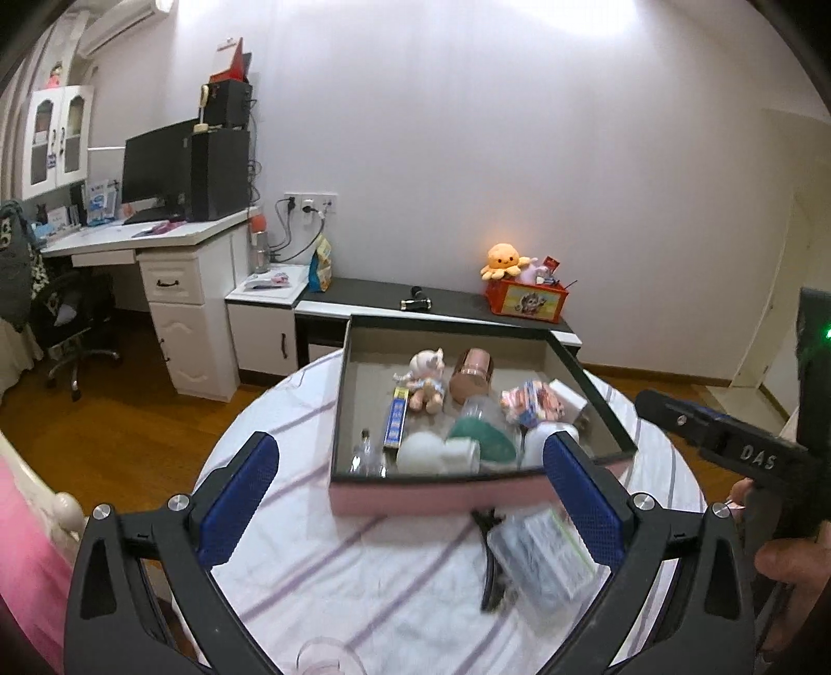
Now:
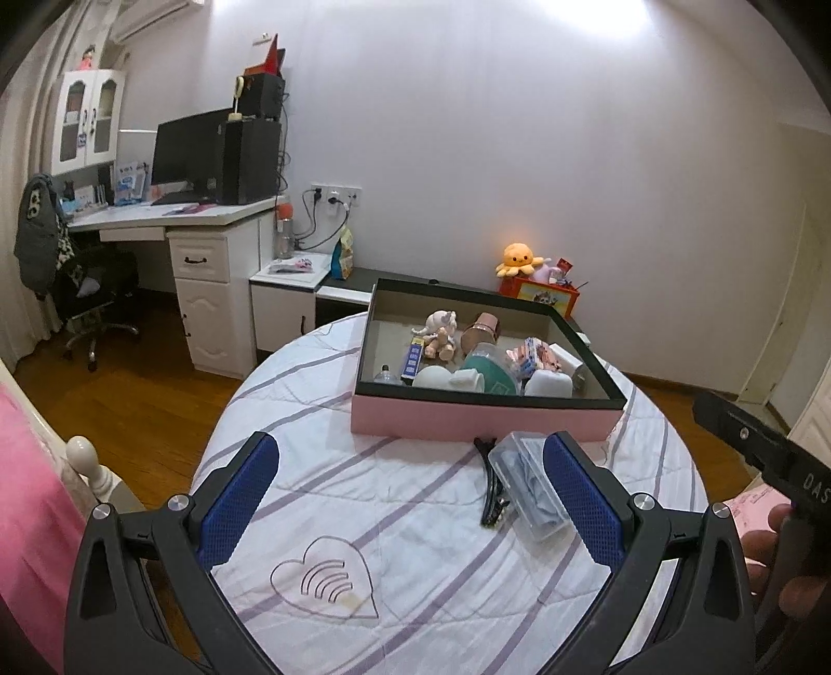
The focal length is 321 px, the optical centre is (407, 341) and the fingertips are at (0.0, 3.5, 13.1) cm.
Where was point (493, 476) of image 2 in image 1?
[492, 560]
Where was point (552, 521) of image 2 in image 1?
[557, 603]
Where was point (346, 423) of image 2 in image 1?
[326, 503]
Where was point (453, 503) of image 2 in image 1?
[450, 590]
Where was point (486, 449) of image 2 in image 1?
[485, 526]
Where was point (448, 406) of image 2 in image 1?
[441, 487]
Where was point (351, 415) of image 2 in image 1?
[330, 494]
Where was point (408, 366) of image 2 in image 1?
[391, 430]
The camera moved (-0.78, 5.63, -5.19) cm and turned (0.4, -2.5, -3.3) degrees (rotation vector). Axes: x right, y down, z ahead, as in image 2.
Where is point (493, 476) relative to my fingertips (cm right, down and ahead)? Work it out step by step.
Match in image 1: (492, 560)
Lens distortion: too large to triangulate
Depth ≈ 24.7 cm
Right of the camera ≈ 7.2 cm
Down from the camera ≈ 11.4 cm
Offset = (right, down, depth) - fingertips = (7.2, 11.4, 24.7) - (0.0, 3.5, 13.1) = (7.2, 7.9, 11.6) cm
Is that point where the fingertips would close? no
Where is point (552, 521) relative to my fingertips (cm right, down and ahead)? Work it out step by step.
Match in image 1: (557, 603)
Lens distortion: too large to triangulate
Depth ≈ 19.5 cm
Right of the camera ≈ 10.9 cm
Down from the camera ≈ 13.5 cm
Offset = (right, down, depth) - fingertips = (10.9, 13.5, 19.5) - (0.0, 3.5, 13.1) = (10.9, 10.0, 6.4) cm
Is that point where the fingertips would close? no
